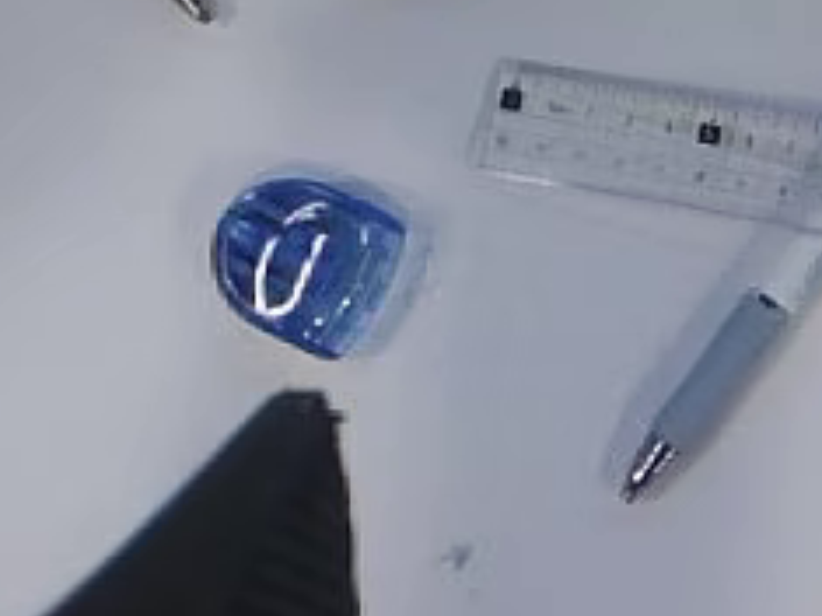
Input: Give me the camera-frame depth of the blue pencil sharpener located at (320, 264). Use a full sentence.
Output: The depth of the blue pencil sharpener located at (320, 264) is 39.2 centimetres.
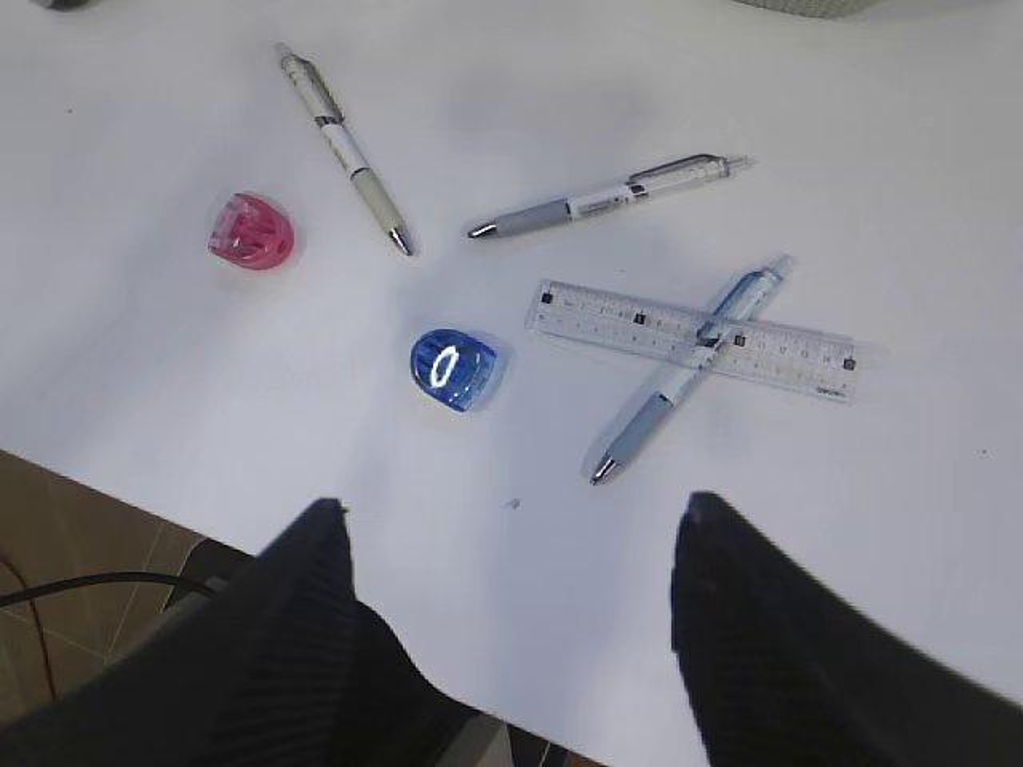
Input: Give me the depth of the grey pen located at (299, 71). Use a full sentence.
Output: The depth of the grey pen located at (299, 71) is 44.2 centimetres.
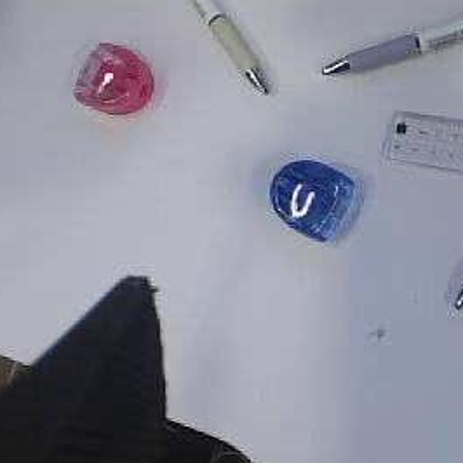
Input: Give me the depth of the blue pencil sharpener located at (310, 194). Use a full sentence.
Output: The depth of the blue pencil sharpener located at (310, 194) is 43.4 centimetres.
